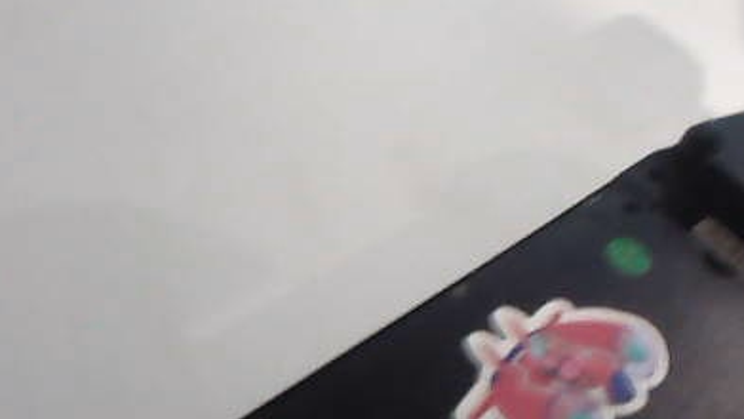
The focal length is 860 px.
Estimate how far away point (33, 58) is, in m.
0.200
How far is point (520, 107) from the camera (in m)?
0.247
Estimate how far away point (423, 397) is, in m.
0.155
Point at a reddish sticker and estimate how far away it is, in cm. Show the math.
Location: (562, 370)
Endpoints: (477, 367), (645, 400)
Apparent span = √((645 − 477)² + (400 − 367)²) = 171 px
Real span ≈ 3.5 cm
Distance from the camera = focal length × real span ÷ apparent span = 860 × 3.5 ÷ 171 = 17.6 cm
